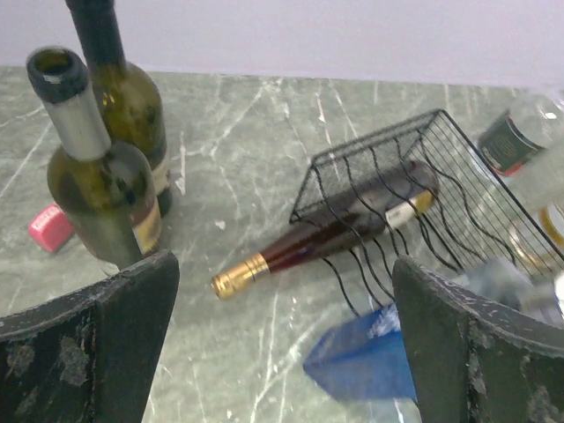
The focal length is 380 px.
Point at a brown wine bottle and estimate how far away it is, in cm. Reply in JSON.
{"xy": [395, 196], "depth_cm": 48.4}
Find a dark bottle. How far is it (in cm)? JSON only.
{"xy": [128, 96], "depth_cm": 30.6}
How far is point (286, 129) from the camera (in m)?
0.59
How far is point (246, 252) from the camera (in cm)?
48.6
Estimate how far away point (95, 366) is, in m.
0.09
